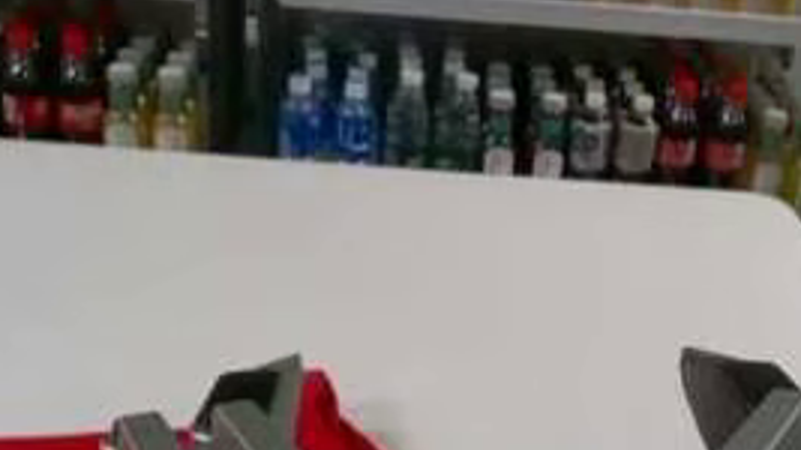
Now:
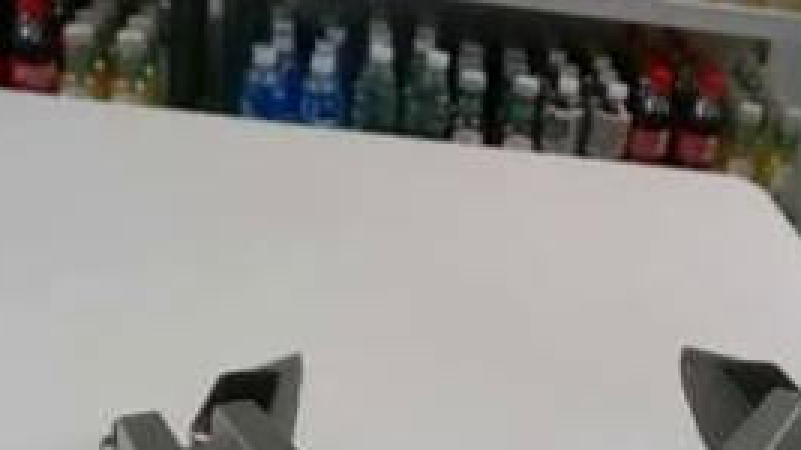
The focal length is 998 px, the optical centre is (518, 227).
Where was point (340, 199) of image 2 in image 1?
[390, 236]
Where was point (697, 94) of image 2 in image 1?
[722, 102]
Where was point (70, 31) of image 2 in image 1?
[113, 70]
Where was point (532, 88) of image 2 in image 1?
[560, 104]
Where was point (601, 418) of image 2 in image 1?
[644, 437]
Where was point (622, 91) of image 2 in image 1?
[648, 102]
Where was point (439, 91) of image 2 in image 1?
[469, 111]
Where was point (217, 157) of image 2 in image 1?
[273, 201]
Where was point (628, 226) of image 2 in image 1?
[661, 249]
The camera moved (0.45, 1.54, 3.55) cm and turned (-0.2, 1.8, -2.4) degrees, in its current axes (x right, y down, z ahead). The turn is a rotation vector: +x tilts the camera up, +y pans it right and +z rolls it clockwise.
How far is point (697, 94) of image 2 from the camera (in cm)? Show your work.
In image 1: (722, 102)
Lens distortion: small
With the camera's turn undone = (722, 102) rotated by (0.2, -1.8, 2.4) degrees = (695, 107)
Disparity in y = 107 − 94 = 13 px
Pixels from centre = 107 − 227 = -120 px
Depth = (focal length × move down − pixels from centre × move ahead) ÷ disparity = (998 × 1.54 − (-120) × 3.55) ÷ 13 = (1536.92 − (-426)) ÷ 13 = 1962.92 ÷ 13 = 151.0 cm
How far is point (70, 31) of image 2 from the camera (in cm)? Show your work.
In image 1: (113, 70)
Lens distortion: small
With the camera's turn undone = (113, 70) rotated by (0.2, -1.8, 2.4) degrees = (83, 47)
Disparity in y = 47 − 31 = 16 px
Pixels from centre = 47 − 227 = -180 px
Depth = (focal length × move down − pixels from centre × move ahead) ÷ disparity = (998 × 1.54 − (-180) × 3.55) ÷ 16 = (1536.92 − (-639)) ÷ 16 = 2175.92 ÷ 16 = 136.0 cm
